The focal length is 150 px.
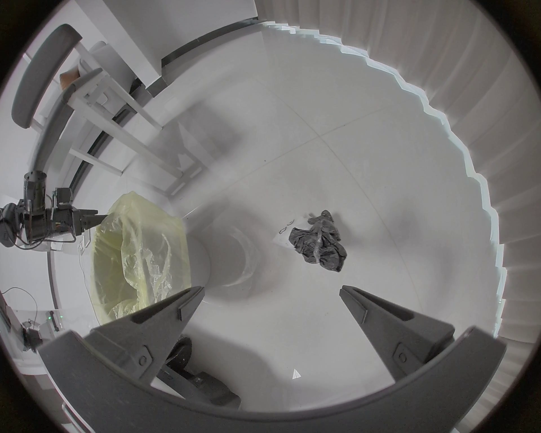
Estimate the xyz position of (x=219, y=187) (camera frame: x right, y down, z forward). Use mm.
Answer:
(-159, -92, 431)

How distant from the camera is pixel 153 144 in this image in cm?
53.9

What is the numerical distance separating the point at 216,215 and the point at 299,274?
0.283 metres

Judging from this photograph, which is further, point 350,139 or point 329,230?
point 350,139

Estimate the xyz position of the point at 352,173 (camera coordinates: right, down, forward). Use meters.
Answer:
(0.236, -0.125, 0.378)

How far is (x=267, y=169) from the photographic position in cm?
41.8

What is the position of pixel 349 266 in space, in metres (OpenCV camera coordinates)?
(0.201, 0.125, 0.335)

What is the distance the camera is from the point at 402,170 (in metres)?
0.355

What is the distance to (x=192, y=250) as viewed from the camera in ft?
1.141

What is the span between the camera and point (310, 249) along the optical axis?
22.7 centimetres

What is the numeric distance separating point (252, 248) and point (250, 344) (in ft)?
0.914

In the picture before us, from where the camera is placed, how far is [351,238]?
13.68 inches

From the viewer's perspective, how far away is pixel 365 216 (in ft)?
1.153

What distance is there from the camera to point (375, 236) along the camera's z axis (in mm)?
338

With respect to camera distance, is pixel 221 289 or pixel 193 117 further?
pixel 193 117

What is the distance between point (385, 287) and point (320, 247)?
0.959ft

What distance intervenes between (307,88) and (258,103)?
21.7 cm

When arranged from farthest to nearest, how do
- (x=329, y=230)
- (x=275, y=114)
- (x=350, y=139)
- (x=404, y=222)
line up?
(x=275, y=114), (x=350, y=139), (x=404, y=222), (x=329, y=230)

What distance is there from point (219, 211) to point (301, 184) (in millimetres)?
249

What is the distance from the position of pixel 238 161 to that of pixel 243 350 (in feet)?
1.872

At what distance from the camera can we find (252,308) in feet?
1.150

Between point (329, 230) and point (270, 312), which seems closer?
point (329, 230)

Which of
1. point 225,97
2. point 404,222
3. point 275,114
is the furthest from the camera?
point 225,97
